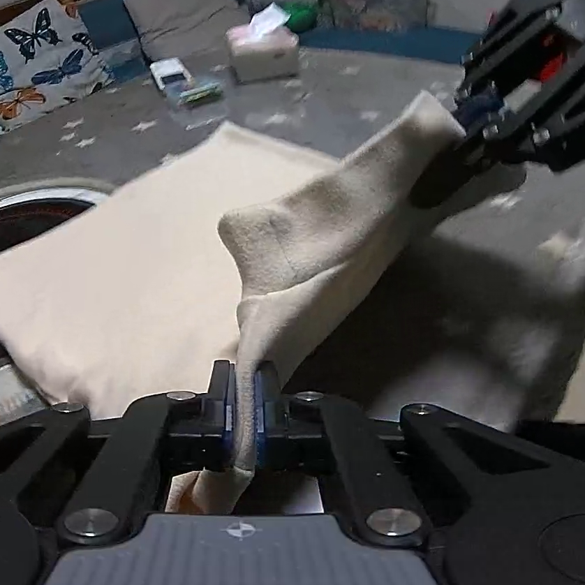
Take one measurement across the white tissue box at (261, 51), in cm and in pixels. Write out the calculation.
True size ≈ 9.1 cm
Edges: (229, 56), (298, 46)
Apparent size = √((298 - 229)² + (56 - 46)²) = 70 px
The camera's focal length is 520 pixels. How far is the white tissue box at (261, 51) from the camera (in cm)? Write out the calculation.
Depth = focal length · true size / apparent size = 520 · 9.1 / 70 = 67.6 cm
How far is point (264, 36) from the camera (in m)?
0.642
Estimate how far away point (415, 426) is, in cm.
9.2
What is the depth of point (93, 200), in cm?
44.8
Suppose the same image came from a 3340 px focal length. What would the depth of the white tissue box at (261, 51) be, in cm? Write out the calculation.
Depth = focal length · true size / apparent size = 3340 · 9.1 / 70 = 434.2 cm
